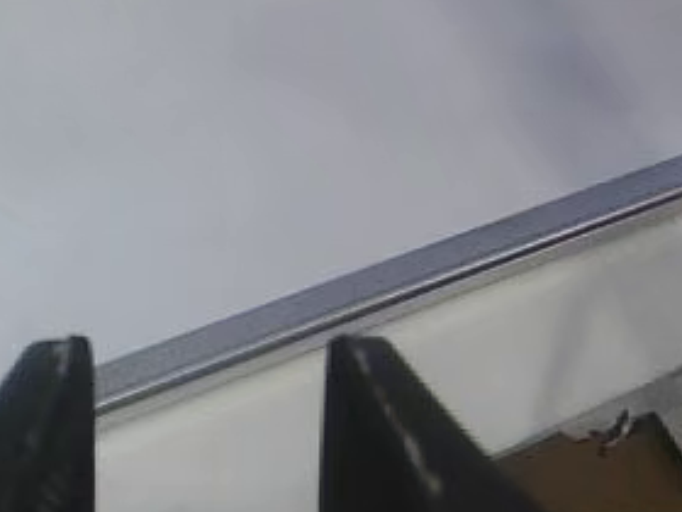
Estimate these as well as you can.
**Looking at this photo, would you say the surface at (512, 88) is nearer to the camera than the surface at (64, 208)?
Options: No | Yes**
No

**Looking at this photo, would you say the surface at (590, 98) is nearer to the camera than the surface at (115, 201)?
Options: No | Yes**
No

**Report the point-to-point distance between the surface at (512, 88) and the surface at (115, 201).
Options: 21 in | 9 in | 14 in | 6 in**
6 in

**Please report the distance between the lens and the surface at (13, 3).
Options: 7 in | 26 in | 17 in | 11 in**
17 in

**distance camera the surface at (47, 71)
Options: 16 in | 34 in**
16 in

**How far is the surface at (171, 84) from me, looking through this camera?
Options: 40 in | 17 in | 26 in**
17 in

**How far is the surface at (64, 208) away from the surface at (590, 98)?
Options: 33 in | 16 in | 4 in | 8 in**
8 in

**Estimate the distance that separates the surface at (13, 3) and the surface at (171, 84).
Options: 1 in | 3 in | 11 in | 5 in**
3 in

